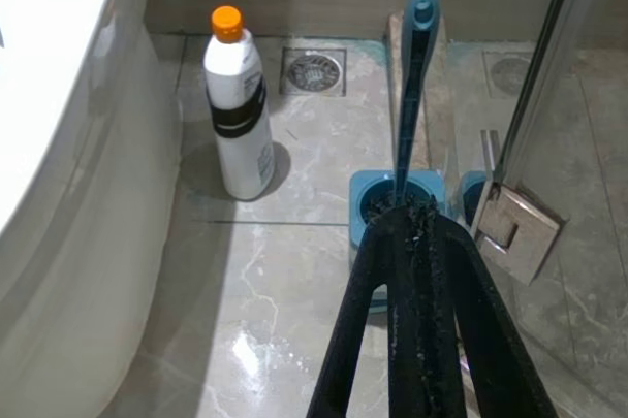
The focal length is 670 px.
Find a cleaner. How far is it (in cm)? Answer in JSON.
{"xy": [233, 67], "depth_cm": 67.2}
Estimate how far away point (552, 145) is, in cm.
42.1
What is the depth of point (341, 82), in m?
0.920
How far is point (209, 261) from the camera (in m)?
0.767
